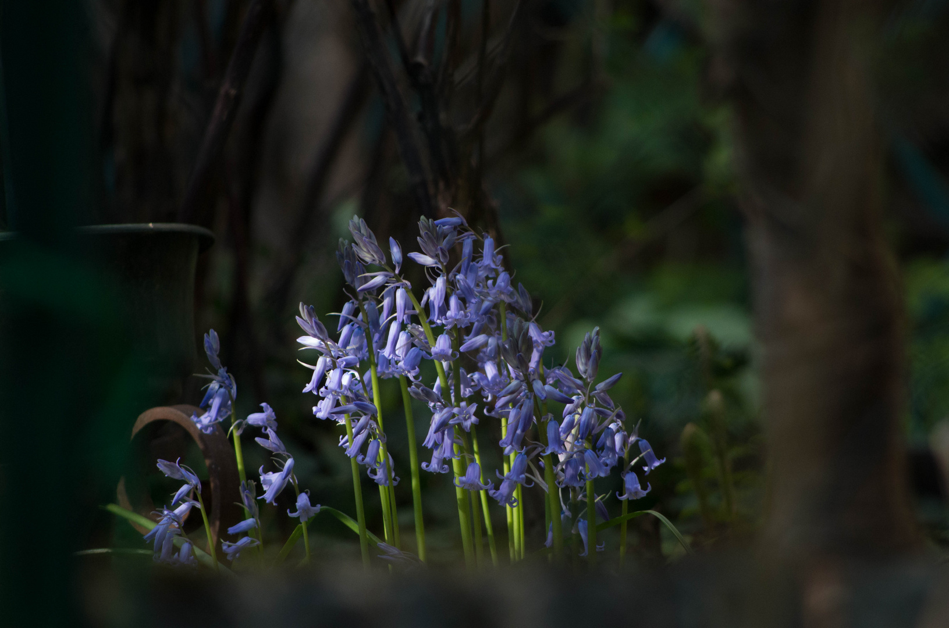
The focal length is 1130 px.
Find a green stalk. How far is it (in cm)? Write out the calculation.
Location: (455, 461)
Opposite edges: (410, 291), (471, 563)
Apparent span = √((471 − 410)² + (563 − 291)²) = 279 px
True span ≈ 23.0 cm
Distance = focal length × true span ÷ apparent span = 1130 × 23.0 ÷ 279 = 93.2 cm
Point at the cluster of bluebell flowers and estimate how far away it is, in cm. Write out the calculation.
Location: (457, 403)
Opposite edges: (195, 414), (617, 407)
Apparent span = √((617 − 195)² + (414 − 407)²) = 422 px
True span ≈ 33.6 cm
Distance = focal length × true span ÷ apparent span = 1130 × 33.6 ÷ 422 = 90.0 cm
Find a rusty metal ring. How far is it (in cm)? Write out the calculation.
Location: (214, 466)
Opposite edges: (157, 407), (234, 523)
Apparent span = √((234 − 157)² + (523 − 407)²) = 139 px
True span ≈ 12.3 cm
Distance = focal length × true span ÷ apparent span = 1130 × 12.3 ÷ 139 = 100.0 cm
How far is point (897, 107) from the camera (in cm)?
145.5
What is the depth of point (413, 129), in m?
1.092
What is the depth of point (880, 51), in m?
1.397
